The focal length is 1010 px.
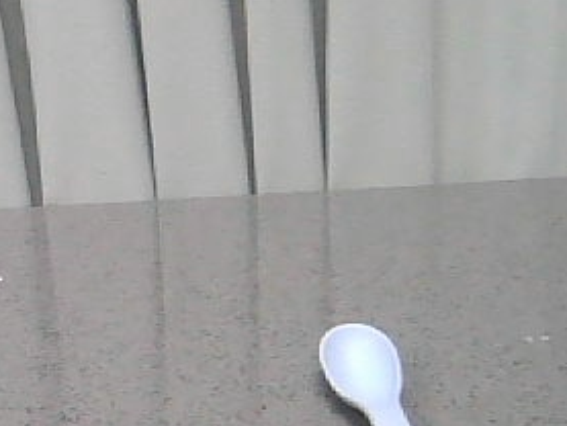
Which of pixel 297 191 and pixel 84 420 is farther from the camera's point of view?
pixel 297 191

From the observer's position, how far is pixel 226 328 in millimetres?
553

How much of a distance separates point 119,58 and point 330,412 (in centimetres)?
43.4

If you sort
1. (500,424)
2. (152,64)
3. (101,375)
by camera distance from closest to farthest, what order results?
1. (500,424)
2. (101,375)
3. (152,64)

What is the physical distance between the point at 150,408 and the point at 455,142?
0.475 metres

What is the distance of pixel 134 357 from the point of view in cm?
51.7

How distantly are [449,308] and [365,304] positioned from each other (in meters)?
0.048

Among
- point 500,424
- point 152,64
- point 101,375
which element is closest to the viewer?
point 500,424

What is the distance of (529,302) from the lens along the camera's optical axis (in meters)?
0.583

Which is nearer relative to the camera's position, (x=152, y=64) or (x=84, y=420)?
(x=84, y=420)

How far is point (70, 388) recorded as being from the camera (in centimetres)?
48.4

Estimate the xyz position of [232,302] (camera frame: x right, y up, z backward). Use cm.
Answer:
(-3.0, -5.3, -59.4)

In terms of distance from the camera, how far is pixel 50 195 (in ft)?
2.700

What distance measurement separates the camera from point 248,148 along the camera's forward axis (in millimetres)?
839

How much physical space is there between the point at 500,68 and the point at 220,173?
0.243 meters

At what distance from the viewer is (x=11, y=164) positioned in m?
0.816

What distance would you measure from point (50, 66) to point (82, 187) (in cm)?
10.0

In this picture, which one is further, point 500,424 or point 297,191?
point 297,191

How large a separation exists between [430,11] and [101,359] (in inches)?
17.27

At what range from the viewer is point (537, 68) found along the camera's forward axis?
33.04 inches

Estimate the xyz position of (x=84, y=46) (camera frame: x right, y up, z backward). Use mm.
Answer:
(-155, 130, -792)

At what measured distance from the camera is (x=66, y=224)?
2.513ft

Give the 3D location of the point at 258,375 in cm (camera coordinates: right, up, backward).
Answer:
(-1.2, -8.0, -49.2)
